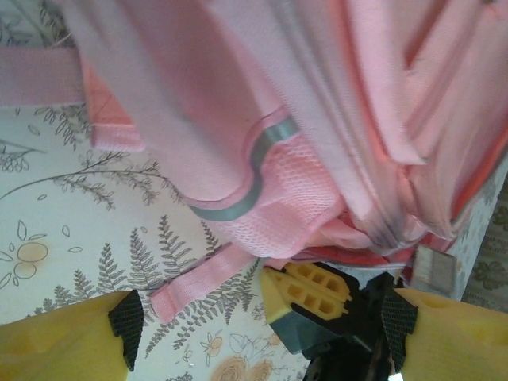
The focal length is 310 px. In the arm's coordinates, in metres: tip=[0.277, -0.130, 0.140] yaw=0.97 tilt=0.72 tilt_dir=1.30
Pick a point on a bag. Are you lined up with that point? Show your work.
Bag: at (262, 103)
Where the gripper would land if lowered straight down: (130, 213)
Offset right in the image ≈ 0.026 m
Offset up in the image ≈ 0.060 m
Image right, in the arm's axes = (cos(yaw), sin(yaw)) = (cos(0.97), sin(0.97)) = (0.565, 0.825)
Image up, in the arm's axes = (-sin(yaw), cos(yaw)) = (-0.825, 0.565)
Move = offset right × image right + offset up × image up = 0.026 × (0.565, 0.825) + 0.060 × (-0.825, 0.565) = (-0.035, 0.055) m
Target = tip + move = (0.277, -0.130) + (-0.035, 0.055) = (0.242, -0.075) m
Length of the move = √((-0.035)² + 0.055²) = 0.065 m
Lined up (within 0.02 m)? 0.065 ≥ 0.02, so no
